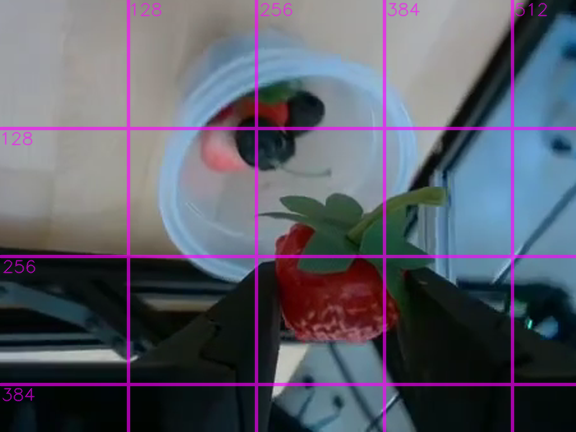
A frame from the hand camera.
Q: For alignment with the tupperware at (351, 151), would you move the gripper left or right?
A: right
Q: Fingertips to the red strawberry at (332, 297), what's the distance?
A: 2.0 cm
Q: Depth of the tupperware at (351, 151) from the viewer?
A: 27.9 cm
